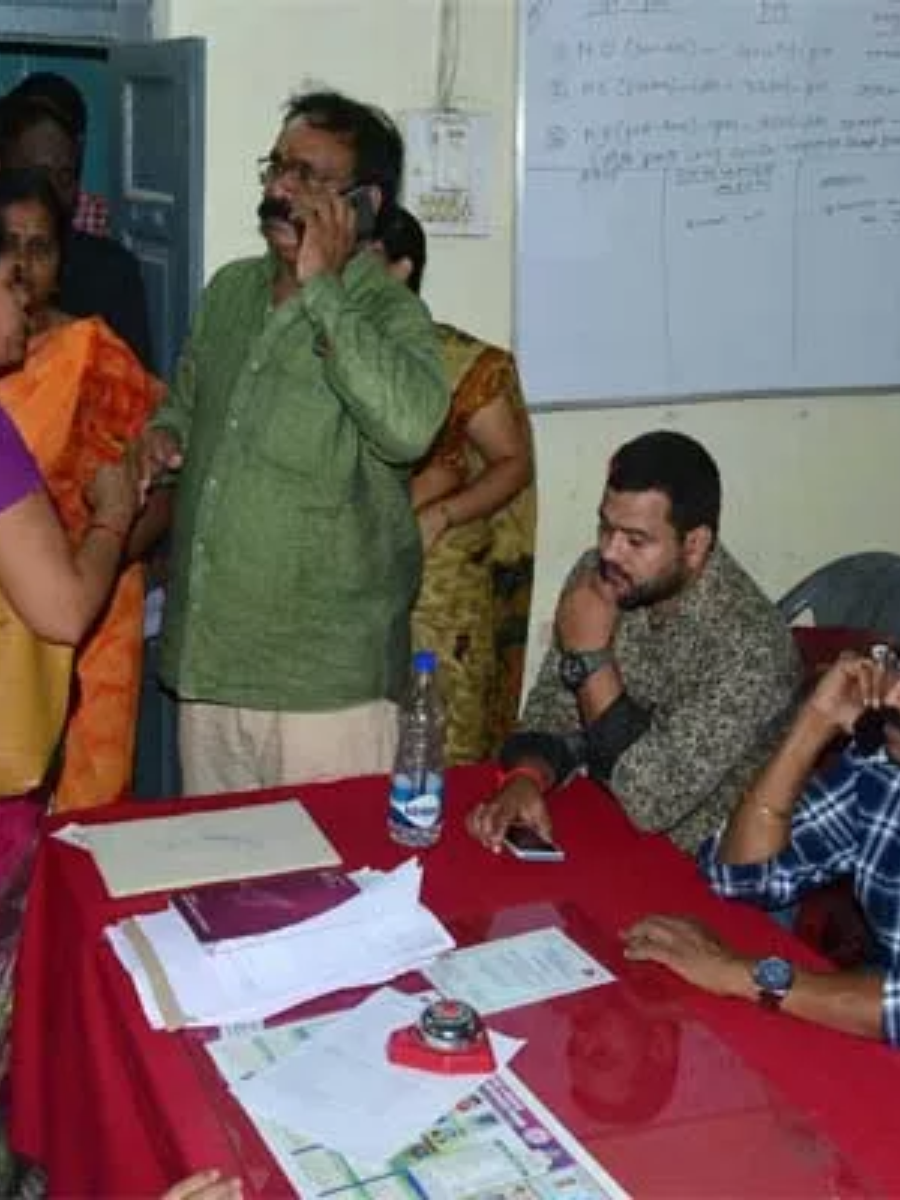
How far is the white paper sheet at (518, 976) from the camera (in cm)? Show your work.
Endpoints: (423, 970), (614, 978)
True size ~ 22.7 cm
Apparent size = sqrt((614 - 423)**2 + (978 - 970)**2) = 191 px
Focal length ~ 1680 px
Depth = focal length * true size / apparent size = 1680 * 22.7 / 191 = 199.7 cm
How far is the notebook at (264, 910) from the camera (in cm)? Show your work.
Endpoints: (181, 917), (359, 887)
True size ~ 22.8 cm
Apparent size = sqrt((359 - 181)**2 + (917 - 887)**2) = 181 px
Depth = focal length * true size / apparent size = 1680 * 22.8 / 181 = 211.6 cm
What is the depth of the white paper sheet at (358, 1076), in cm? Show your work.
Endpoints: (253, 1118), (420, 997)
True size ~ 21.1 cm
Apparent size = sqrt((420 - 253)**2 + (1118 - 997)**2) = 206 px
Depth = focal length * true size / apparent size = 1680 * 21.1 / 206 = 172.1 cm
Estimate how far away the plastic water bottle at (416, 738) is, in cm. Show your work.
Endpoints: (428, 650), (413, 849)
True size ~ 28.3 cm
Apparent size = sqrt((428 - 413)**2 + (849 - 650)**2) = 200 px
Depth = focal length * true size / apparent size = 1680 * 28.3 / 200 = 237.7 cm
